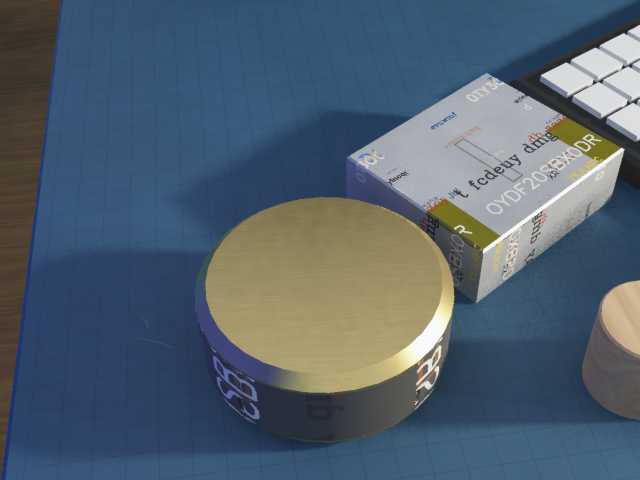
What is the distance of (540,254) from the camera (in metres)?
0.35

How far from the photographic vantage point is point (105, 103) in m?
0.42

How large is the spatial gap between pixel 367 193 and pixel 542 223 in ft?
0.22

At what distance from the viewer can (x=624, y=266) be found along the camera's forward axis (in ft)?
1.12

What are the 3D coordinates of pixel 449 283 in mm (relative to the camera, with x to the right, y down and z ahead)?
(42, 14, 296)

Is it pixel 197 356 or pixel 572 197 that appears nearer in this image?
pixel 197 356

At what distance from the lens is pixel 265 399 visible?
0.913 ft

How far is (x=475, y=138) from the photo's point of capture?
0.35 metres

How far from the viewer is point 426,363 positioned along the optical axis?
282mm

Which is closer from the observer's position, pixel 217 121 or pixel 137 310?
pixel 137 310

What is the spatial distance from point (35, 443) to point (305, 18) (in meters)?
0.27

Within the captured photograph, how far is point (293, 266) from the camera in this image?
11.79 inches

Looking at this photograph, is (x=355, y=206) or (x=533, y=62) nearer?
(x=355, y=206)

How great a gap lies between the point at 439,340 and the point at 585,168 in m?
0.10

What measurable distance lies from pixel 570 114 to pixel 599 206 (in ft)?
0.15

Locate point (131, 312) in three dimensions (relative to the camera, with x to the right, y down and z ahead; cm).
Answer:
(-6.9, 2.7, 33.3)

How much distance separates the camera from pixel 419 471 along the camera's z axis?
0.933ft

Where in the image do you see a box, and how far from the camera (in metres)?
[487, 179], 0.337 metres
